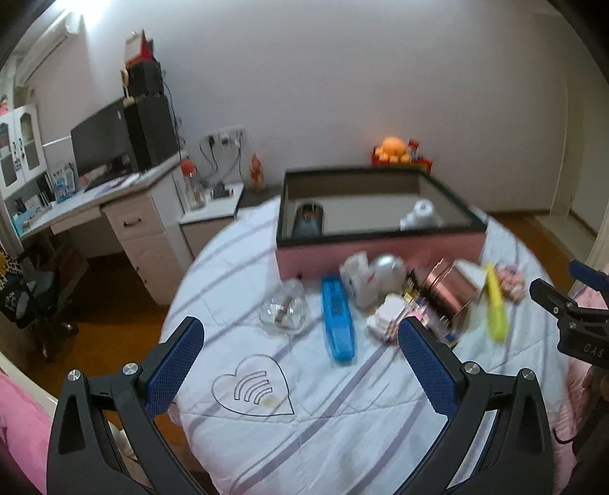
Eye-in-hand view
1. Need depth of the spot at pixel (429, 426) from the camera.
Approx. 0.118 m
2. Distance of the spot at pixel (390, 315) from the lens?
Approx. 0.187 m
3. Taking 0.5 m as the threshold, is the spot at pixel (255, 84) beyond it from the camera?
Yep
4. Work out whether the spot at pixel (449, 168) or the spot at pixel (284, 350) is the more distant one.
The spot at pixel (449, 168)
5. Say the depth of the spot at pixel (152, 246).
Approx. 0.933 m
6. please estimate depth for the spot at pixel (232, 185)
Approx. 1.316 m
